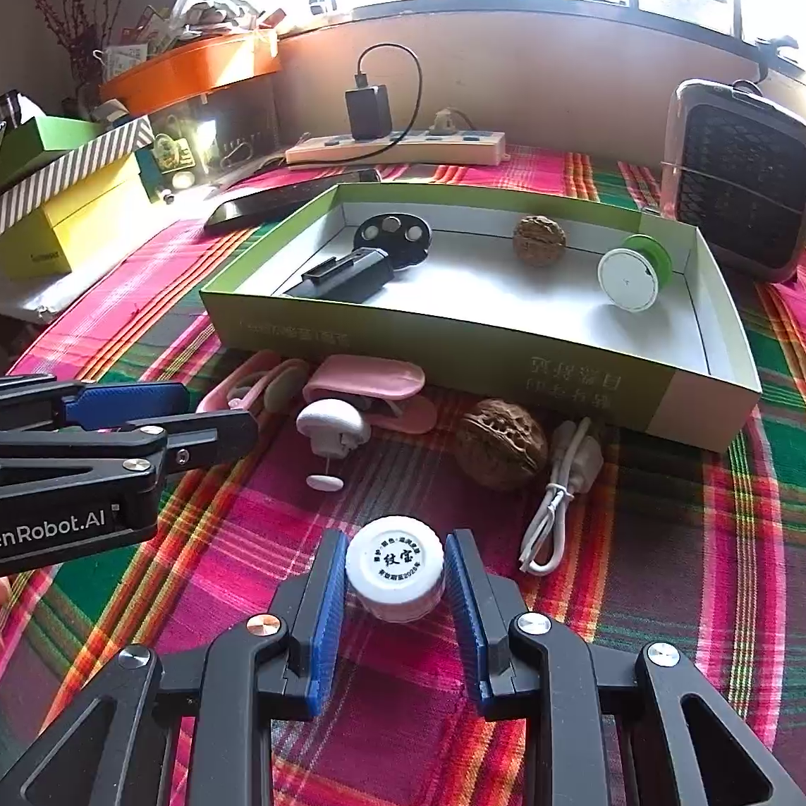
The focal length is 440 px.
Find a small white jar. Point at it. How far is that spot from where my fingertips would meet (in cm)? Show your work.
Where the fingertips would meet: at (395, 553), depth ≈ 12.9 cm
Small white jar: at (394, 574), depth ≈ 11.1 cm
Forward = object depth - fingertip depth = 11.1 - 12.9 = -1.8 cm
Right of the fingertips ≈ 0.0 cm
Down from the fingertips ≈ 0.1 cm
Straight-line distance = sqrt(forward^2 + right^2 + down^2) = sqrt((-1.8)^2 + 0.0^2 + 0.1^2) = 1.8 cm
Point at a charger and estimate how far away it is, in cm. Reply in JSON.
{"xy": [369, 113], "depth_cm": 39.7}
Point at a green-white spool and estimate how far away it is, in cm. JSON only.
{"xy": [636, 273], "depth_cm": 17.9}
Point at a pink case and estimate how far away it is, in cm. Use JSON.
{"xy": [371, 383], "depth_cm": 15.0}
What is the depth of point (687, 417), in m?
0.133
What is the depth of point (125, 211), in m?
0.415
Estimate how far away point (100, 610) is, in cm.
12.7
